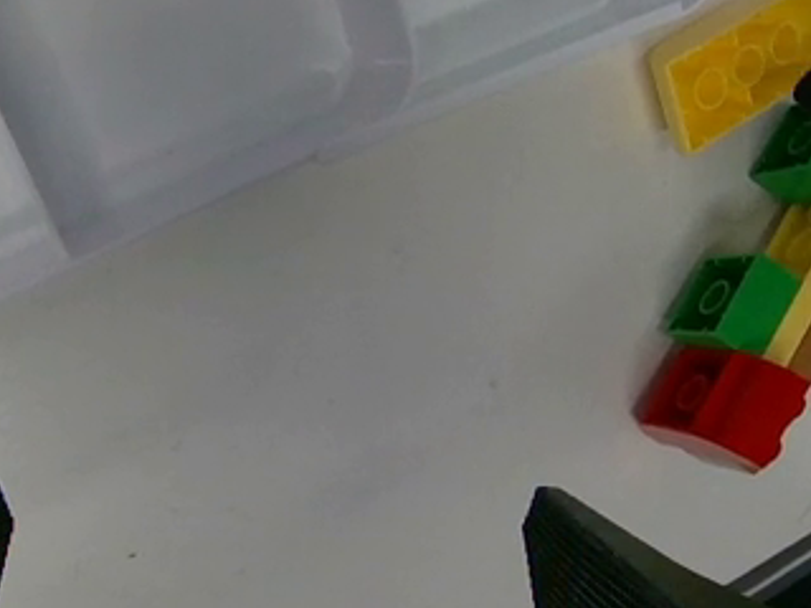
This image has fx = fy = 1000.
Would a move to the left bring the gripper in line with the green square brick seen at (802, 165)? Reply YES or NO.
NO
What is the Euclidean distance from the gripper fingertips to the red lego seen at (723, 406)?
It's 22.3 cm.
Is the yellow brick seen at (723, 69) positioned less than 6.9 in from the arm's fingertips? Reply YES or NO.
NO
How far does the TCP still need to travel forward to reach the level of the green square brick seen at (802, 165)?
Approximately 18.6 cm.
